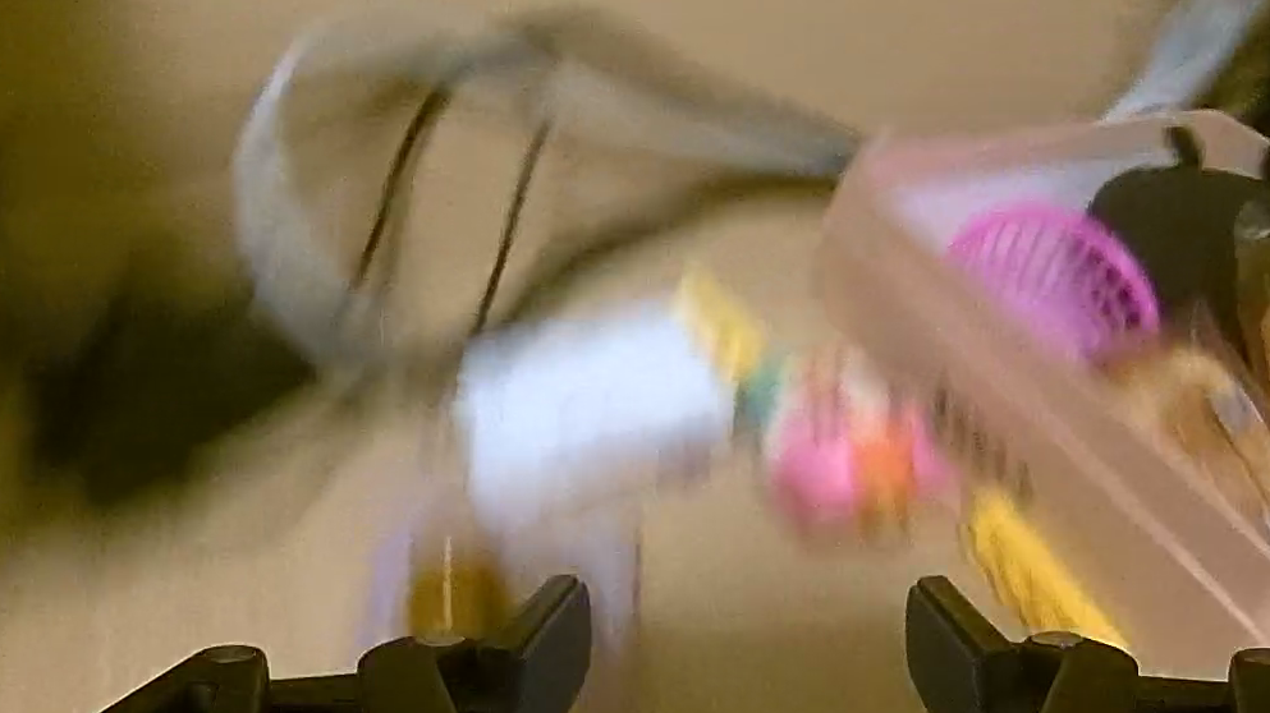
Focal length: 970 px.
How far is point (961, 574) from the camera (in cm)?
25.4
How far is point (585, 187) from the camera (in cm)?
35.1
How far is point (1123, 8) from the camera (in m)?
0.402
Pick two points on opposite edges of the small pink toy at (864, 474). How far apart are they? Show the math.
True size ≈ 5.6 cm
Edges: (781, 386), (910, 523)
Size in pixels = sqrt((910 - 781)^2 + (523 - 386)^2) = 188 px
